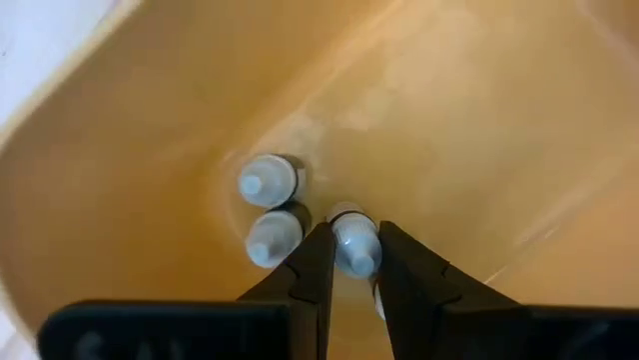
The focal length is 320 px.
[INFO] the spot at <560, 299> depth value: 13.4 centimeters.
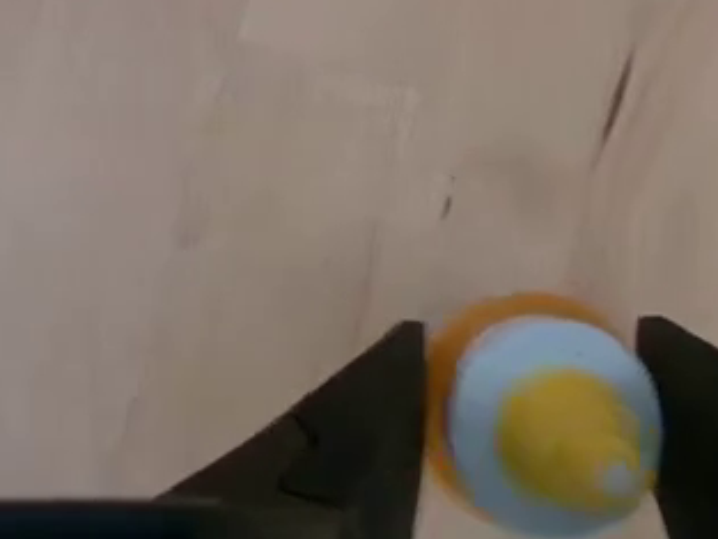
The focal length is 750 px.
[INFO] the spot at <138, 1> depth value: 17.9 centimeters.
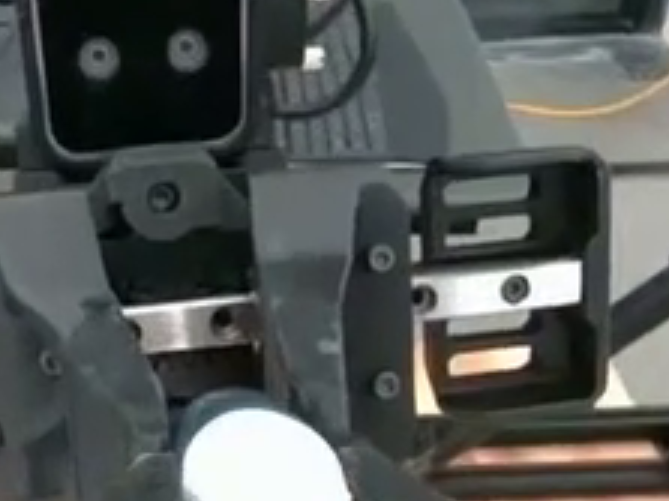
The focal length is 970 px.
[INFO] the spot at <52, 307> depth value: 15.3 centimeters.
